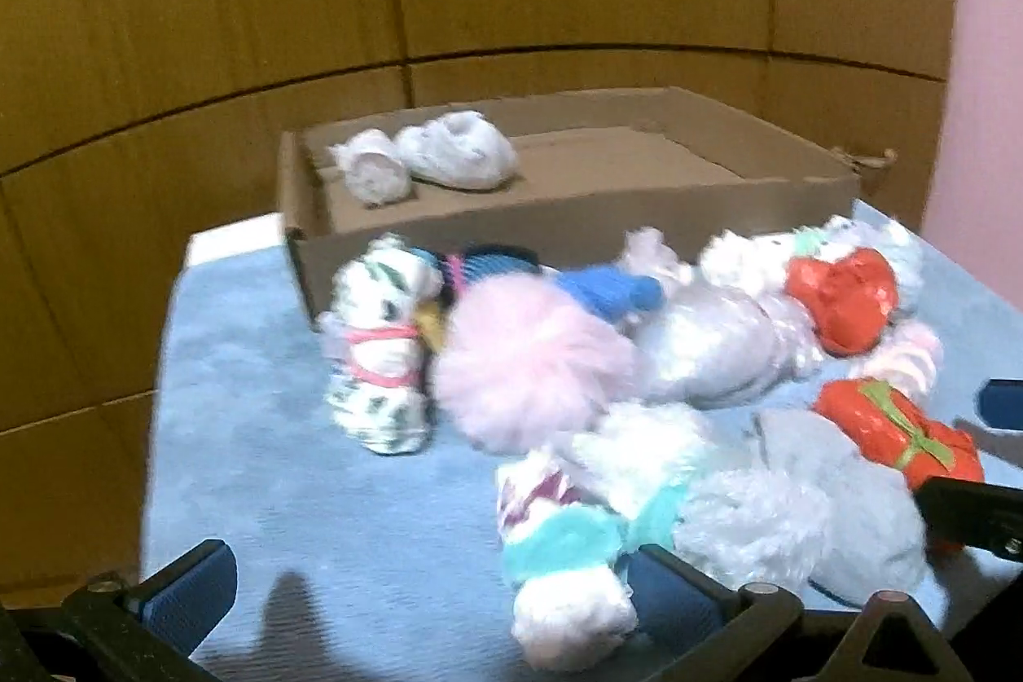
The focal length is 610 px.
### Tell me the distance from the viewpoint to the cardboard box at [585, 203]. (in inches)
8.9 in

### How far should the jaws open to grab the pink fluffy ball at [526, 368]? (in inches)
2.2 in

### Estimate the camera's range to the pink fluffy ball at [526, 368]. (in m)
0.176 m

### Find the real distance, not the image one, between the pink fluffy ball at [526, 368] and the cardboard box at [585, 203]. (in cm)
9.1 cm

